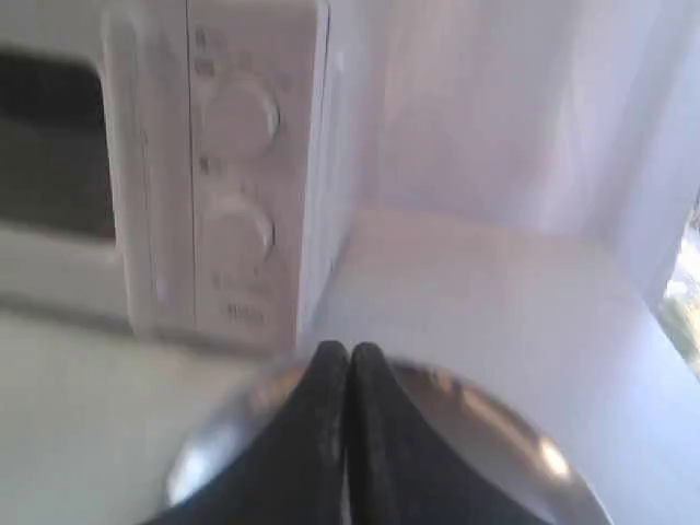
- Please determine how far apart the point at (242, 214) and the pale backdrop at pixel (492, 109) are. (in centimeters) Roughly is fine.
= 52
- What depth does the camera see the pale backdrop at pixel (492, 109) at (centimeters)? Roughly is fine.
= 77
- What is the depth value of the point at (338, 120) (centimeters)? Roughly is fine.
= 44
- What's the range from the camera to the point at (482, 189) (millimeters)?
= 823
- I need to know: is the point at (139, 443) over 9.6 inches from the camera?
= yes
